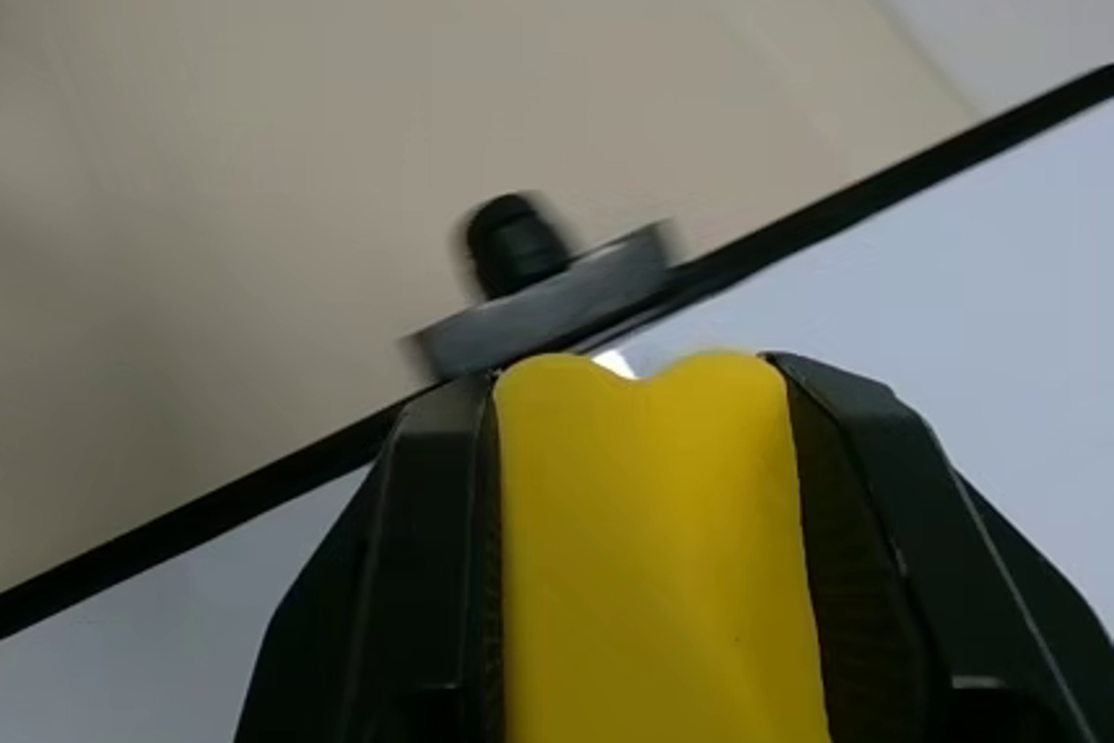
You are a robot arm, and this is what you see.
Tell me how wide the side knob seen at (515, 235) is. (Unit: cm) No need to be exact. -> Around 1cm across.
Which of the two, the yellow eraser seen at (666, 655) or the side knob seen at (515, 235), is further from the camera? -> The side knob, I'd say.
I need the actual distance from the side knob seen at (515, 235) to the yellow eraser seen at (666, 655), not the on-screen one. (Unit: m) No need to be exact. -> roughly 0.06m
